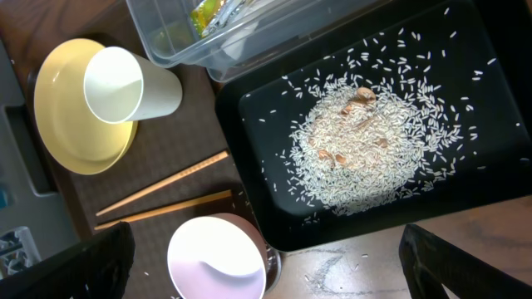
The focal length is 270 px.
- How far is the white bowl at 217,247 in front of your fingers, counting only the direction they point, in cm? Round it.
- 18 cm
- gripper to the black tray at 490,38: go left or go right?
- right
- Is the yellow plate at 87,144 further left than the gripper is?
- yes
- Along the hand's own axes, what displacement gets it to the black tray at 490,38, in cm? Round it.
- 20 cm to the right / 6 cm up / 19 cm forward
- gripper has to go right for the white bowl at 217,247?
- no
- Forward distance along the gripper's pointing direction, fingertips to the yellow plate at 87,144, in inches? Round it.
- 11 in
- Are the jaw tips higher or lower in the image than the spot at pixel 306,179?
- lower
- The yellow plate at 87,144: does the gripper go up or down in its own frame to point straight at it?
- down
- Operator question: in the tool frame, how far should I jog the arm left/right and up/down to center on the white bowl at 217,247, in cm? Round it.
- 6 cm to the left / 18 cm down
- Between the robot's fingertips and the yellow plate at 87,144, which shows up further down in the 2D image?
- the robot's fingertips
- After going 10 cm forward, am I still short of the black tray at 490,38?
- yes
